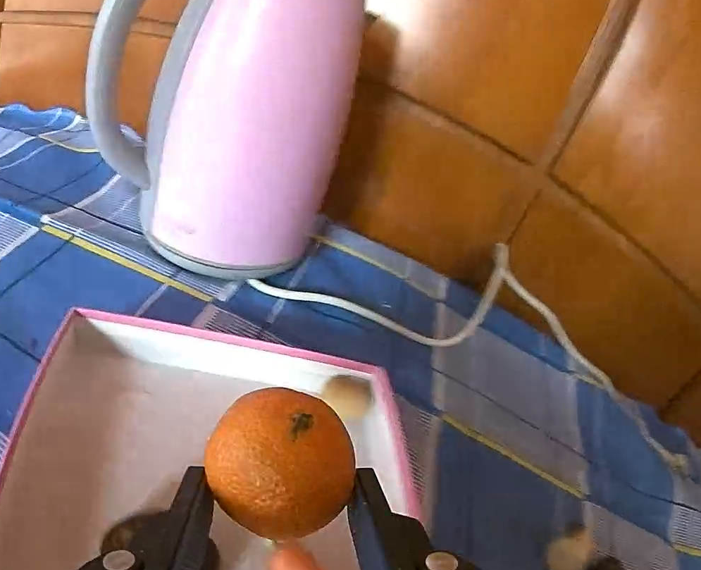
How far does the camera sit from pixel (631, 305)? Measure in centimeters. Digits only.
46
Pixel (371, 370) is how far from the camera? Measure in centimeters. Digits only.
26
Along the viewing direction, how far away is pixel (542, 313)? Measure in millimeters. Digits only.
442
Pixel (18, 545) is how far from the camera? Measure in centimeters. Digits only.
11
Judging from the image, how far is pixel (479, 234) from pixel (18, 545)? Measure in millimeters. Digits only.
484
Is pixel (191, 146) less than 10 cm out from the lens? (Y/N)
N.
